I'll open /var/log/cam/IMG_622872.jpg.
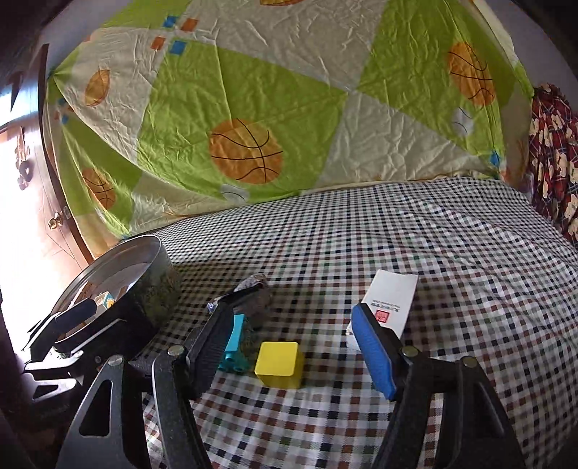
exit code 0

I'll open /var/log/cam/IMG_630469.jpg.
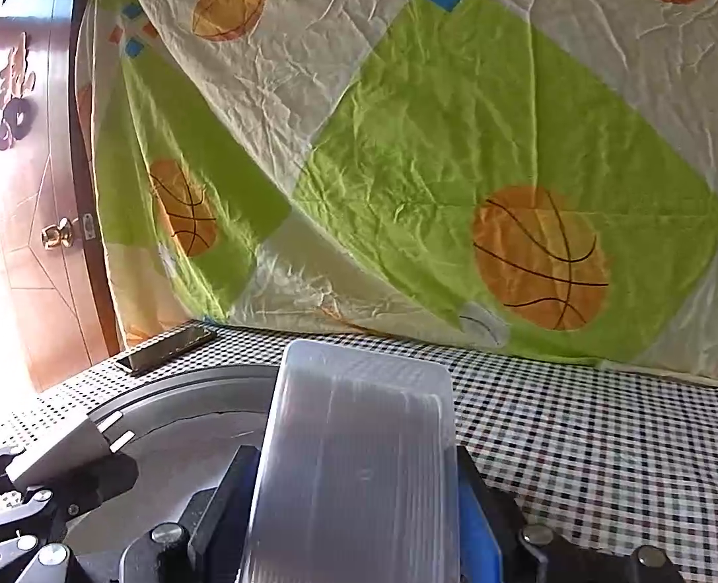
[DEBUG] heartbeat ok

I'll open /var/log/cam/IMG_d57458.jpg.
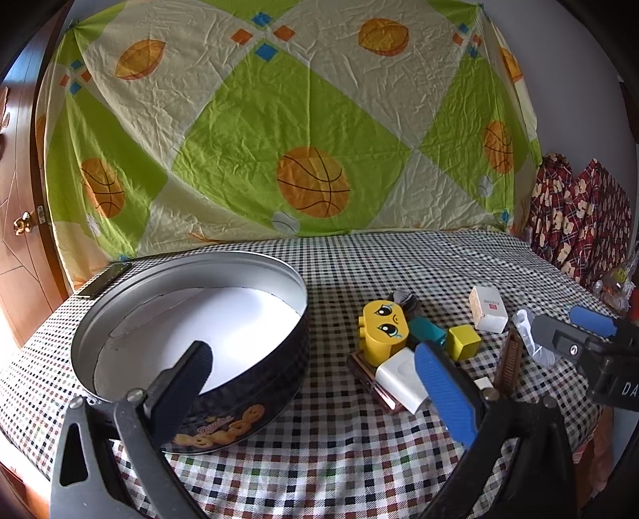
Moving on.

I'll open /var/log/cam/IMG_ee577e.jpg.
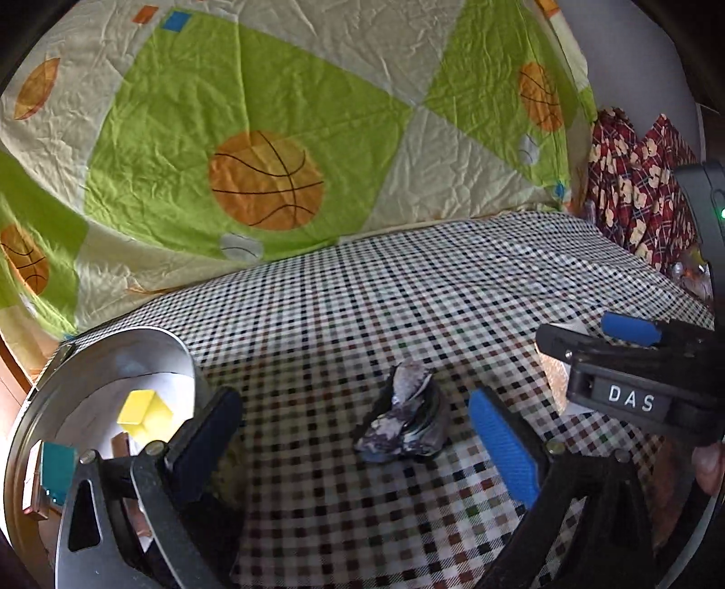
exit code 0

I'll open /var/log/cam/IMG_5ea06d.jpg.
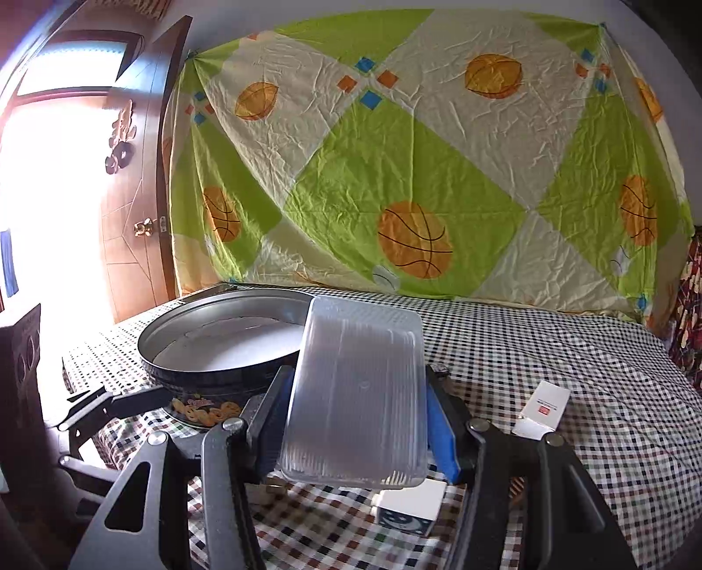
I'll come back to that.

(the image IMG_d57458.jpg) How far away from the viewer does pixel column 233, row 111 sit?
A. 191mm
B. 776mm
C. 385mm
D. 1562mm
C

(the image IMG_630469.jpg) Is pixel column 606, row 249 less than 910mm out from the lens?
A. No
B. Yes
B

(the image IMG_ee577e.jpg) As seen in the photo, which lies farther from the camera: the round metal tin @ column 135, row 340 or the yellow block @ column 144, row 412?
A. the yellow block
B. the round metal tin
B

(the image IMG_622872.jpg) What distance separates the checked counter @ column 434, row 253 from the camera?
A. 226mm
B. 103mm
A

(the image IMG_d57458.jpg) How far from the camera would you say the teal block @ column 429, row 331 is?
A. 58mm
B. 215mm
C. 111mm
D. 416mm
B

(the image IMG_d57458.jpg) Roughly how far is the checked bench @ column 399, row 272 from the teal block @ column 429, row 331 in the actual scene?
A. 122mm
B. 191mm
B

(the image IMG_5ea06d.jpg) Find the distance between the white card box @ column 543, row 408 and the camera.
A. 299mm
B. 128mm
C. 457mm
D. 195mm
D

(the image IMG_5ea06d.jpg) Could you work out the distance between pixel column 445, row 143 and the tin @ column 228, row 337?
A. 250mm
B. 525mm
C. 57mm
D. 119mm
B

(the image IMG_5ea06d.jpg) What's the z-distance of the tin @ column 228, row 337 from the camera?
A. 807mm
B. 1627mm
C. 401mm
C

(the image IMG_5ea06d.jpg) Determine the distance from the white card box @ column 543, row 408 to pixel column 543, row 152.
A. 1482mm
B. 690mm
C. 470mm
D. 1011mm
C

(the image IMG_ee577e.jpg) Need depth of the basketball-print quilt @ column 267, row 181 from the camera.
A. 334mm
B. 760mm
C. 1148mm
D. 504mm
A

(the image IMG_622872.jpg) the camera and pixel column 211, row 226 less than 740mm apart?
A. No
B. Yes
B

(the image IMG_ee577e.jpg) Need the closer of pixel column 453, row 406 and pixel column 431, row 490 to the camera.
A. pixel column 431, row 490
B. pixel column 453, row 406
A

